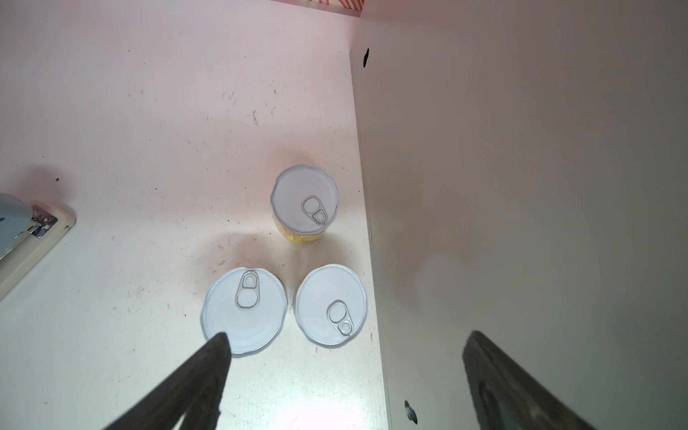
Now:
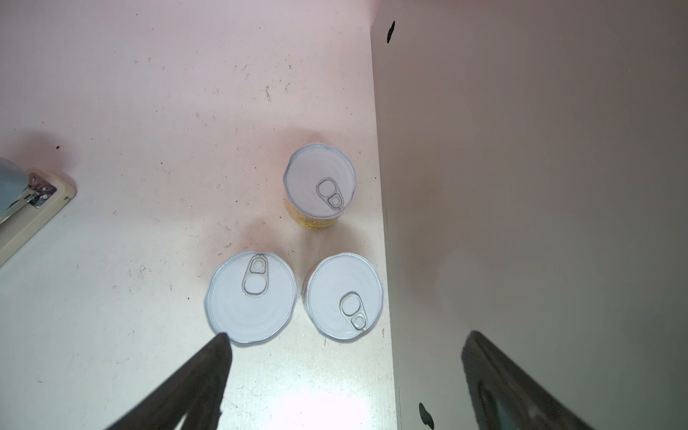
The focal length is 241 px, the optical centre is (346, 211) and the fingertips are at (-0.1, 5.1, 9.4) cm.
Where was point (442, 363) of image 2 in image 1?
[431, 363]
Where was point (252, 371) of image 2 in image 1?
[248, 381]
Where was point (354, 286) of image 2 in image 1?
[339, 295]
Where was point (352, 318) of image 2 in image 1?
[338, 325]
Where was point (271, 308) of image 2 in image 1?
[263, 320]
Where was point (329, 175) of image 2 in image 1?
[313, 192]
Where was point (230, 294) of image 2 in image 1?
[225, 308]
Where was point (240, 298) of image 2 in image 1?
[234, 312]
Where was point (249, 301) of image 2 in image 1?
[243, 314]
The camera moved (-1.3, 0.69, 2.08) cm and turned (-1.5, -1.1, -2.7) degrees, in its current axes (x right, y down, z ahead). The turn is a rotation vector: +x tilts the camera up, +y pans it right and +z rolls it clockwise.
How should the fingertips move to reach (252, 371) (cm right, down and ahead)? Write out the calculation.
Same point in image 1: (248, 381)
Lens distortion: small
With the camera's turn undone = (248, 381) rotated by (1.5, 1.1, 2.7) degrees = (247, 366)
Parallax in x = 247 - 252 = -5 px, too small to triangulate
Depth by eye ~ 24.5 cm
Right of the camera ~ -9.6 cm
Down from the camera ~ 15.3 cm
Offset = (right, down, depth) - fingertips = (-9.6, 15.3, 24.5) - (-0.1, 5.1, 9.4) = (-9.5, 10.2, 15.1) cm
If I closed now, would that point be between the fingertips? no
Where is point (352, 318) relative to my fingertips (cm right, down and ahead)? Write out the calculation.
Same point in image 1: (338, 325)
Lens distortion: small
With the camera's turn undone = (338, 325) rotated by (1.5, 1.1, 2.7) degrees = (338, 317)
Parallax in x = 338 - 352 = -14 px
Pixels from centre = 338 - 346 = -8 px
Depth = (focal length * move right - pixels from centre * move ahead) / parallax = (241 * (-1.3) - (-8) * 2.08) / (-14) = (-313.3 - (-16.64)) / (-14) = -296.66 / (-14) = 21.2 cm
Right of the camera ~ 0.5 cm
Down from the camera ~ 8.8 cm
Offset = (right, down, depth) - fingertips = (0.5, 8.8, 21.2) - (-0.1, 5.1, 9.4) = (0.6, 3.7, 11.8) cm
If I closed now, would that point be between the fingertips? no
